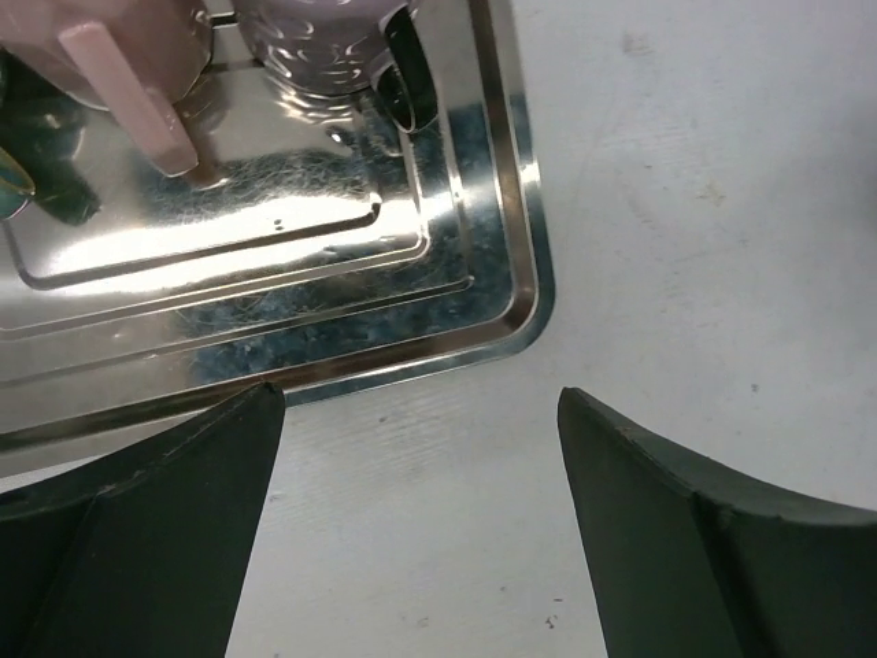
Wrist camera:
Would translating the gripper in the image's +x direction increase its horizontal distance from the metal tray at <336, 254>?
yes

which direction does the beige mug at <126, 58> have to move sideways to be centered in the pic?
right

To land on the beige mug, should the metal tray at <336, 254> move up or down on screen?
up

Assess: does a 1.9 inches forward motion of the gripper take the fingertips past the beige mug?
no

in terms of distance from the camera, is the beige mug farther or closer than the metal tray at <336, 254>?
closer

